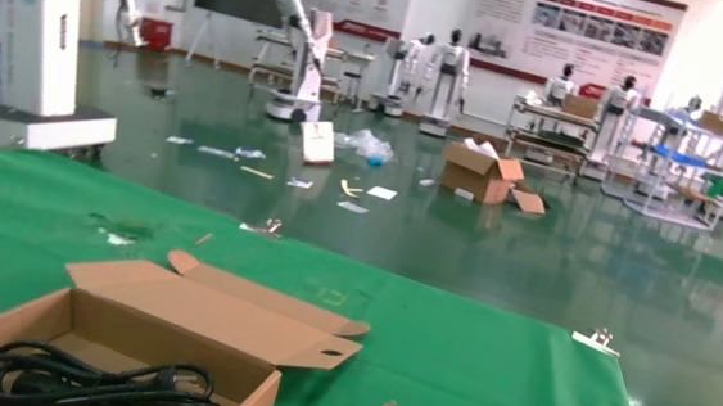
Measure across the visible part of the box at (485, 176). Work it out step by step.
Real size: about 58.4 cm
Opposite edges: (445, 165), (509, 184)
Apparent size = sqrt((509 - 445)^2 + (184 - 165)^2) = 67 px
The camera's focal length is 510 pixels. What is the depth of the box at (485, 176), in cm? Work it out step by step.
Depth = focal length * real size / apparent size = 510 * 58.4 / 67 = 444.5 cm
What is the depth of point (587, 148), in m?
5.82
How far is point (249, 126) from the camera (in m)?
4.79
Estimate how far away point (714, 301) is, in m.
3.44
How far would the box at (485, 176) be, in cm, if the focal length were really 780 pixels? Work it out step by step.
Depth = focal length * real size / apparent size = 780 * 58.4 / 67 = 679.9 cm
